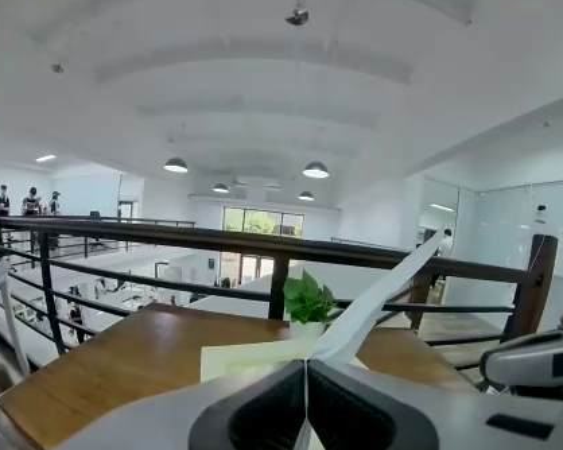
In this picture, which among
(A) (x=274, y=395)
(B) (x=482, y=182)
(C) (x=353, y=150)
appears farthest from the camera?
(C) (x=353, y=150)

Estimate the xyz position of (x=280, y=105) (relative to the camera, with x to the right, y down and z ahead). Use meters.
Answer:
(-0.049, -2.325, 3.815)

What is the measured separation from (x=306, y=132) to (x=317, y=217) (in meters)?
2.155

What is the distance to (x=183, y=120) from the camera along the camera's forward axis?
4.176 meters

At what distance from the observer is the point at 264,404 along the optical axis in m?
0.063

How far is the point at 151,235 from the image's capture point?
72.8 centimetres

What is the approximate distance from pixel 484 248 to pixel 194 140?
6731mm

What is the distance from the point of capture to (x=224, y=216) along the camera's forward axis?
6.003 metres

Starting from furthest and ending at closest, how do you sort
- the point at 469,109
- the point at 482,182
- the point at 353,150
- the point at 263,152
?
the point at 263,152 > the point at 353,150 > the point at 482,182 > the point at 469,109

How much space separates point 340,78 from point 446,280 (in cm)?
398.8

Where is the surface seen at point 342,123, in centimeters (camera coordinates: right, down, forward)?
(120.7, -213.7, 398.9)

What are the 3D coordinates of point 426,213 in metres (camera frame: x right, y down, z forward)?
(2.651, -0.304, 3.258)

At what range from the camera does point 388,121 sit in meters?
3.491

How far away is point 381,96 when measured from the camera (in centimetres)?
310.9

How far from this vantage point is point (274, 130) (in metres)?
4.530

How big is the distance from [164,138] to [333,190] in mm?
4418

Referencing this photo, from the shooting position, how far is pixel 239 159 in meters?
5.462

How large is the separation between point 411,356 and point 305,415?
0.563m

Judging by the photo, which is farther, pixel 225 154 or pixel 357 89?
pixel 225 154

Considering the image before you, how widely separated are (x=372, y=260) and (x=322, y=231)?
4.681 meters

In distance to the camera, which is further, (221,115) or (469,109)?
(221,115)

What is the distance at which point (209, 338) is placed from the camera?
0.486 meters

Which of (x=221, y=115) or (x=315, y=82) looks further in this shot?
(x=221, y=115)
